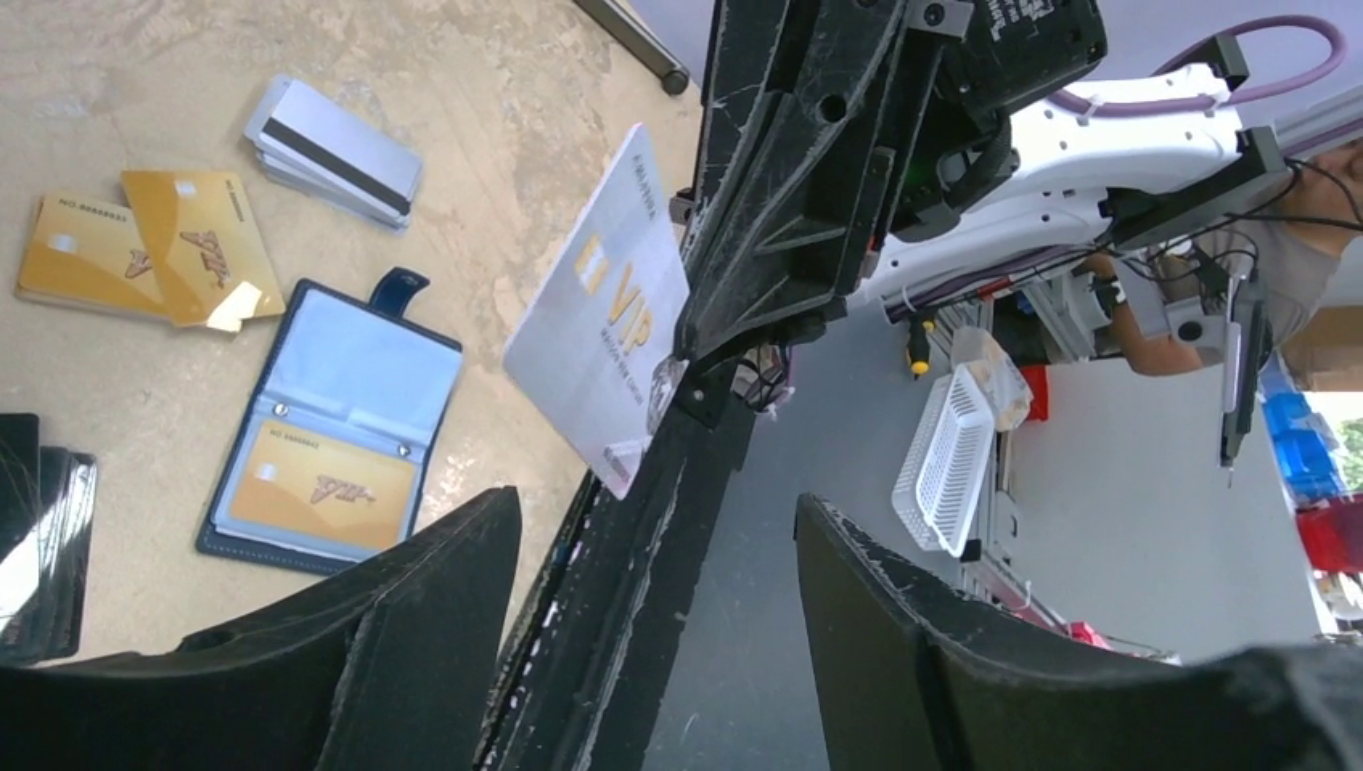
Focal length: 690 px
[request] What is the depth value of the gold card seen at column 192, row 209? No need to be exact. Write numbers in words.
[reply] Thirty-six centimetres.
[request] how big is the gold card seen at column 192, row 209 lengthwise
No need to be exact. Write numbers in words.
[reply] Nine centimetres.
